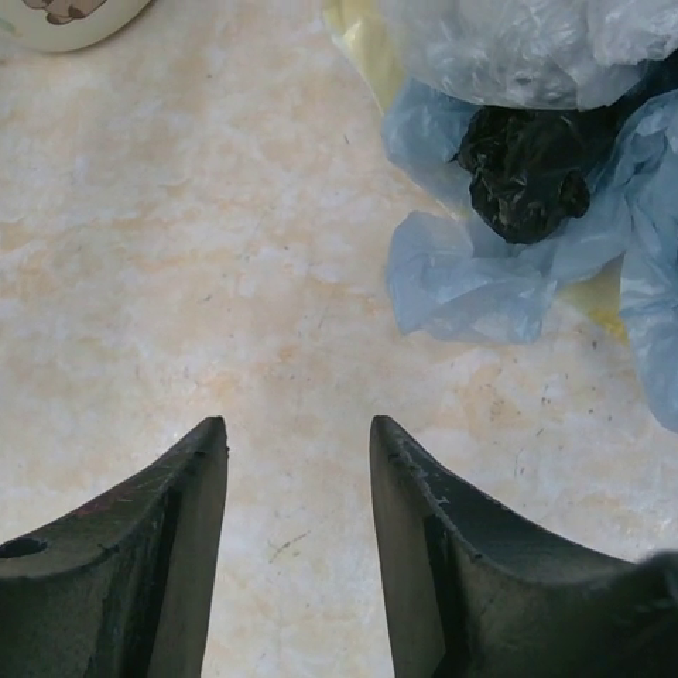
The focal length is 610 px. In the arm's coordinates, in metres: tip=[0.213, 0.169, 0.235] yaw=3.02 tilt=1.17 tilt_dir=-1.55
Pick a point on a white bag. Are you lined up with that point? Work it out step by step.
White bag: pixel (534, 43)
Where the gripper would land if it went straight down: (423, 478)
Offset right in the picture ≈ 0.070 m
Offset up in the picture ≈ 0.145 m
Picture right, in the arm's axes = (cos(yaw), sin(yaw)) = (cos(3.02), sin(3.02)) = (-0.993, 0.121)
Picture up, in the arm's axes = (-sin(yaw), cos(yaw)) = (-0.121, -0.993)
Move = offset right × picture right + offset up × picture up = 0.070 × (-0.993, 0.121) + 0.145 × (-0.121, -0.993) = (-0.087, -0.136) m
Target = tip + move = (0.213, 0.169) + (-0.087, -0.136) = (0.126, 0.033) m
Length of the move = √((-0.087)² + (-0.136)²) = 0.161 m
Lined up (within 0.02 m)? 0.161 ≥ 0.02, so no
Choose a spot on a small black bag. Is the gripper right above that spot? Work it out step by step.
Small black bag: pixel (534, 170)
Where the gripper would land if it went straight down: (423, 478)
Offset right in the picture ≈ 0.066 m
Offset up in the picture ≈ 0.101 m
Picture right, in the arm's axes = (cos(yaw), sin(yaw)) = (cos(3.02), sin(3.02)) = (-0.993, 0.121)
Picture up, in the arm's axes = (-sin(yaw), cos(yaw)) = (-0.121, -0.993)
Move = offset right × picture right + offset up × picture up = 0.066 × (-0.993, 0.121) + 0.101 × (-0.121, -0.993) = (-0.078, -0.092) m
Target = tip + move = (0.213, 0.169) + (-0.078, -0.092) = (0.135, 0.077) m
Length of the move = √((-0.078)² + (-0.092)²) = 0.121 m
Lined up (within 0.02 m)? 0.121 ≥ 0.02, so no
